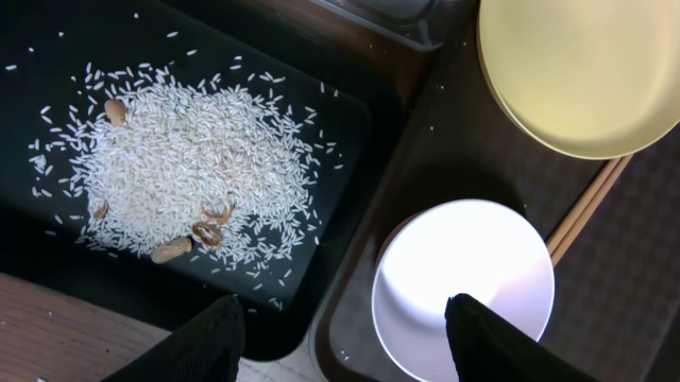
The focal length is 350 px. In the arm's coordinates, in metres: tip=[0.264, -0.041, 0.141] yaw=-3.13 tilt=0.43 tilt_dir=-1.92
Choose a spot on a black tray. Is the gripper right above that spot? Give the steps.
Black tray: at (156, 293)
Spot straight below the gripper: (306, 227)
Gap right in the image ≈ -0.096 m
Gap up in the image ≈ -0.041 m
Image right, in the arm's axes = (cos(yaw), sin(yaw)) = (cos(-3.13), sin(-3.13)) = (-1.000, -0.012)
Image up, in the arm's axes = (-sin(yaw), cos(yaw)) = (0.012, -1.000)
Move = gap right × image right + gap up × image up = -0.096 × (-1.000, -0.012) + (-0.041) × (0.012, -1.000) = (0.096, 0.042) m
Goal = tip + move = (0.264, -0.041) + (0.096, 0.042) = (0.360, 0.001) m
Distance to move = √(0.096² + 0.042²) = 0.105 m
Lined up (within 0.02 m)? 0.105 ≥ 0.02, so no
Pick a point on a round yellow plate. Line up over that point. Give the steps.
Round yellow plate: at (579, 56)
Spot straight below the gripper: (306, 227)
Gap right in the image ≈ 0.204 m
Gap up in the image ≈ 0.129 m
Image right, in the arm's axes = (cos(yaw), sin(yaw)) = (cos(-3.13), sin(-3.13)) = (-1.000, -0.012)
Image up, in the arm's axes = (-sin(yaw), cos(yaw)) = (0.012, -1.000)
Move = gap right × image right + gap up × image up = 0.204 × (-1.000, -0.012) + 0.129 × (0.012, -1.000) = (-0.202, -0.131) m
Goal = tip + move = (0.264, -0.041) + (-0.202, -0.131) = (0.062, -0.172) m
Distance to move = √((-0.202)² + (-0.131)²) = 0.241 m
Already lined up (within 0.02 m)? 0.241 ≥ 0.02, so no
